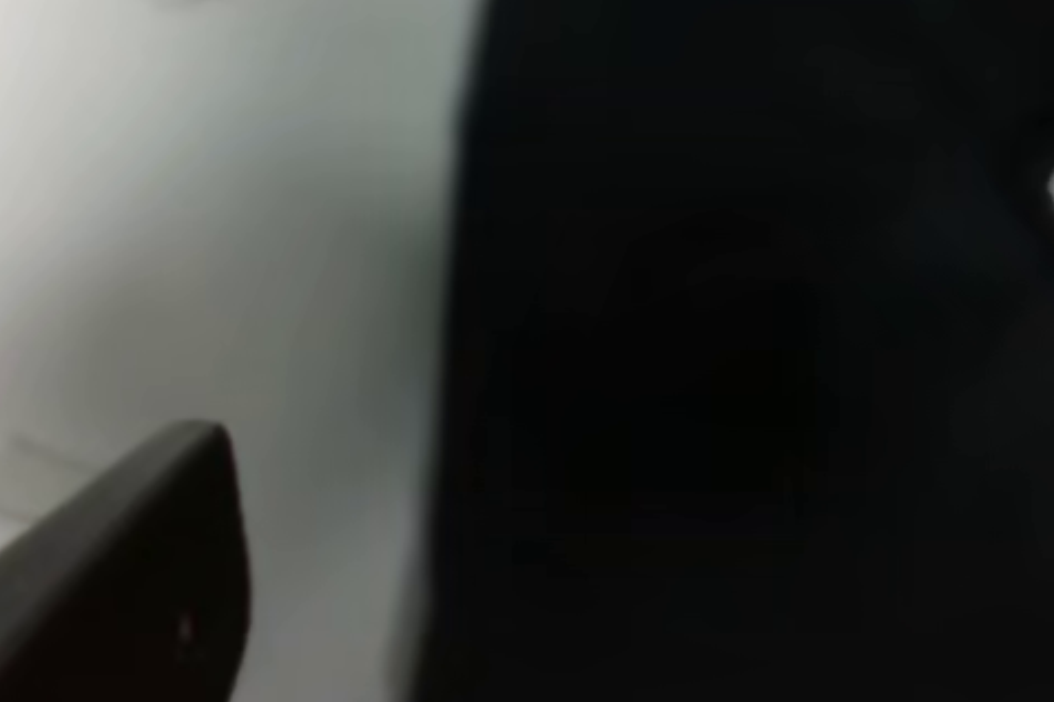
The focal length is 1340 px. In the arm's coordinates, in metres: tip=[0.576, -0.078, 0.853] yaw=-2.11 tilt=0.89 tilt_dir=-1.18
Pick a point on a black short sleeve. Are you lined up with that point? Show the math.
Black short sleeve: at (809, 218)
Where the gripper would land, going straight down: (177, 530)
Gap right in the image: about 0.107 m
Gap up in the image: about 0.061 m
Image right, in the arm's axes = (cos(yaw), sin(yaw)) = (cos(-2.11), sin(-2.11)) = (-0.513, -0.858)
Image up, in the arm's axes = (-sin(yaw), cos(yaw)) = (0.858, -0.513)
Move = gap right * image right + gap up * image up = 0.107 * (-0.513, -0.858) + 0.061 * (0.858, -0.513) = (-0.003, -0.123) m
New position = tip + move = (0.576, -0.078) + (-0.003, -0.123) = (0.573, -0.201) m
Length of the move = sqrt((-0.003)^2 + (-0.123)^2) = 0.123 m
Lined up (within 0.02 m)? 0.123 >= 0.02, so no
